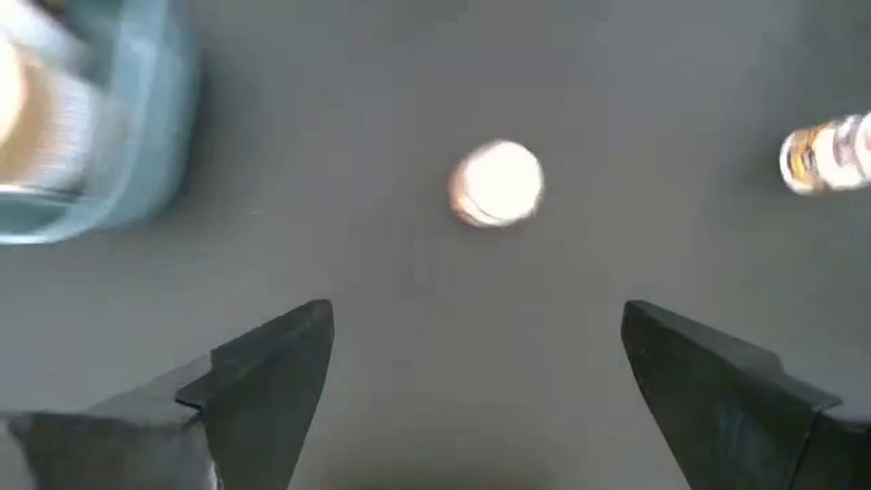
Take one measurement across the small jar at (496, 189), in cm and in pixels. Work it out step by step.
True size ~ 4.4 cm
Endpoints: (496, 140), (496, 226)
Size in pixels = 226 - 140 = 86 px
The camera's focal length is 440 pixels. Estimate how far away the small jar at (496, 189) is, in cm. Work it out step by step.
Depth = focal length * true size / size in pixels = 440 * 4.4 / 86 = 22.5 cm
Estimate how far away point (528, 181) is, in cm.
22.0
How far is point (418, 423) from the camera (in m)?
0.265
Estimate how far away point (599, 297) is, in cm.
28.4
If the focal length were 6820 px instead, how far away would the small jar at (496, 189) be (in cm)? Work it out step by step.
Depth = focal length * true size / size in pixels = 6820 * 4.4 / 86 = 348.9 cm
